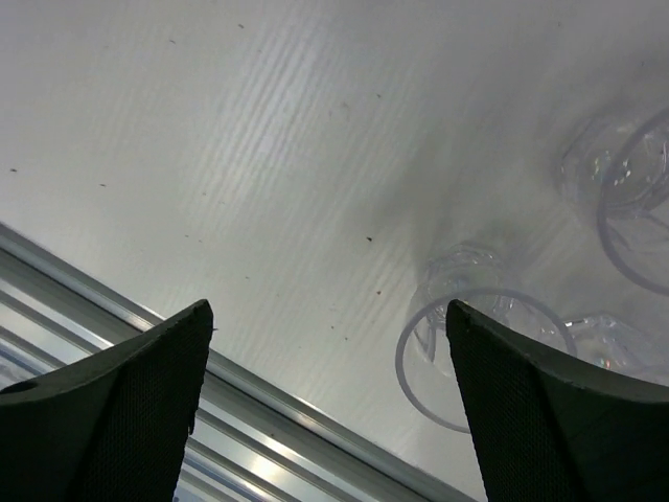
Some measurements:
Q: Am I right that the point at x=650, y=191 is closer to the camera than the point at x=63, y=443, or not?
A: no
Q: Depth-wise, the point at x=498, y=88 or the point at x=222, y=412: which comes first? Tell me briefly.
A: The nearer one is the point at x=498, y=88.
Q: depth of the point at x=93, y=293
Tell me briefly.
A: Around 264 mm.
